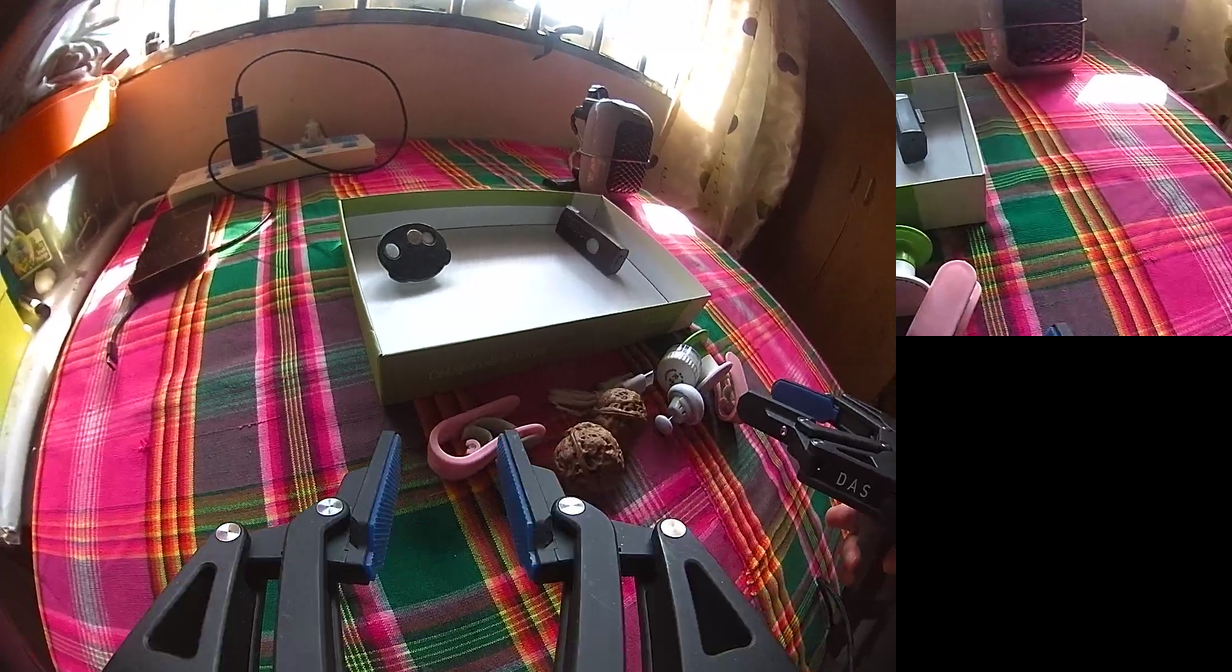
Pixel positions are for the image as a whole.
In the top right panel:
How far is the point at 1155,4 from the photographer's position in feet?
2.065

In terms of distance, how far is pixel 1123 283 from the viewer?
16.8cm

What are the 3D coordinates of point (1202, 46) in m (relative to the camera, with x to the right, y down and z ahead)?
(0.306, -0.263, 0.637)

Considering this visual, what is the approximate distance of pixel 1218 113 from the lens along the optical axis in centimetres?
68.2

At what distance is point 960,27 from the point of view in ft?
1.734

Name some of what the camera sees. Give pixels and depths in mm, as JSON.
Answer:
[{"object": "plaid cloth", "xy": [1154, 218], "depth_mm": 212}, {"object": "pink clip", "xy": [942, 318], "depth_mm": 113}, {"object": "green-and-white suction holder", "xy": [898, 256], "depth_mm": 131}]

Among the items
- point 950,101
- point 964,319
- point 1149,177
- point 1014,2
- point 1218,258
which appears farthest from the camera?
point 1014,2

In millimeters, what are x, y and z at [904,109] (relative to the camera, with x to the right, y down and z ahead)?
(-115, -48, 228)

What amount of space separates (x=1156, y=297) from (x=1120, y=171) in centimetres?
10.1

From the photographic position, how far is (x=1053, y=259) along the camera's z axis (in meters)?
0.174

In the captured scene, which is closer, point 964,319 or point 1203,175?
point 964,319

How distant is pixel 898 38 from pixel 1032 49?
29.9 cm

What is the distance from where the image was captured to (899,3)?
0.461m

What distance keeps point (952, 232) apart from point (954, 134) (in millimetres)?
102

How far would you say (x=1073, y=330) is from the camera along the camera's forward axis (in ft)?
0.466

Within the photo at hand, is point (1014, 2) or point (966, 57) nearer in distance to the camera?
point (1014, 2)

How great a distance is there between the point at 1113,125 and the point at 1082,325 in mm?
195

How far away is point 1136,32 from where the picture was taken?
655 millimetres
